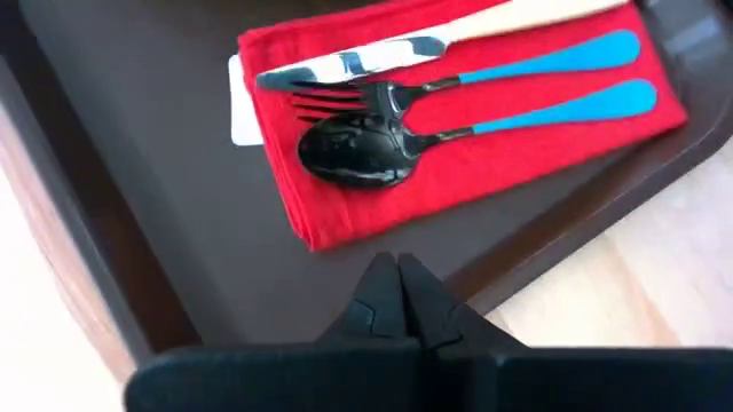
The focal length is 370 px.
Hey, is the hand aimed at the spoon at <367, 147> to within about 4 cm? Yes
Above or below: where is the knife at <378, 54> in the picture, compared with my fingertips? Above
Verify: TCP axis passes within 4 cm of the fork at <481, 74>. No
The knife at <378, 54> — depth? 21 cm
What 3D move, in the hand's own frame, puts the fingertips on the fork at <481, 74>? Right 5 cm, up 6 cm and forward 13 cm
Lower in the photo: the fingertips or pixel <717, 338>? Pixel <717, 338>
